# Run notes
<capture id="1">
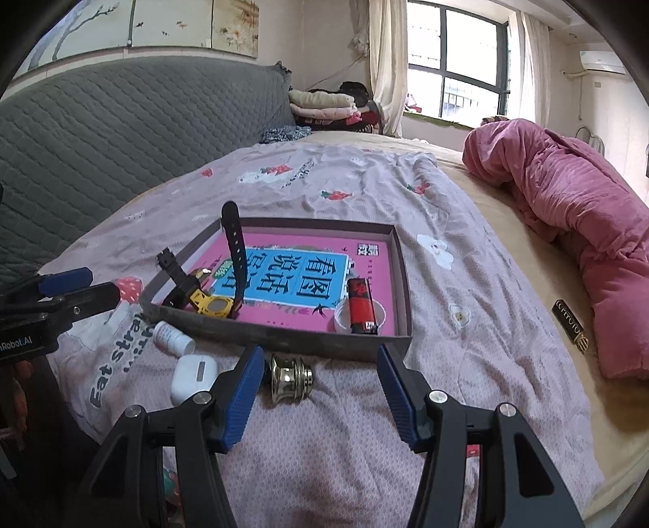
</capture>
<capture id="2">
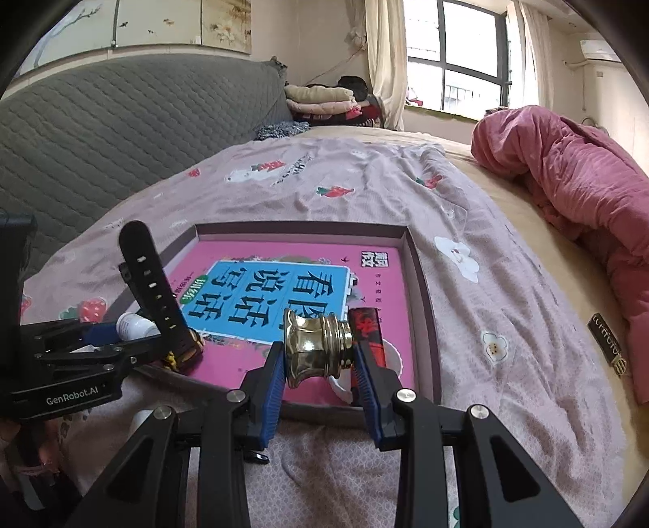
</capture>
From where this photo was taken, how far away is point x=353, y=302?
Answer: 232 millimetres
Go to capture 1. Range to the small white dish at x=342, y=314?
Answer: 245 millimetres
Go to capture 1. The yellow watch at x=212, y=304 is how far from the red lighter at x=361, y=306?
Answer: 157 millimetres
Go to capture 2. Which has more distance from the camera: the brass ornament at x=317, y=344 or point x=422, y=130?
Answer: Point x=422, y=130
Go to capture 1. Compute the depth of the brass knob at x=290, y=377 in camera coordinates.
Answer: 190 millimetres
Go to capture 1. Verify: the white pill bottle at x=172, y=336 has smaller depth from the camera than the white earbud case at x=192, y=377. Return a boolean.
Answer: False
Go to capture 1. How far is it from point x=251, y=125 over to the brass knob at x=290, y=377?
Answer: 1426 millimetres
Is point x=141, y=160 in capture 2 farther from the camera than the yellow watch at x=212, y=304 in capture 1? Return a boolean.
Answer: True
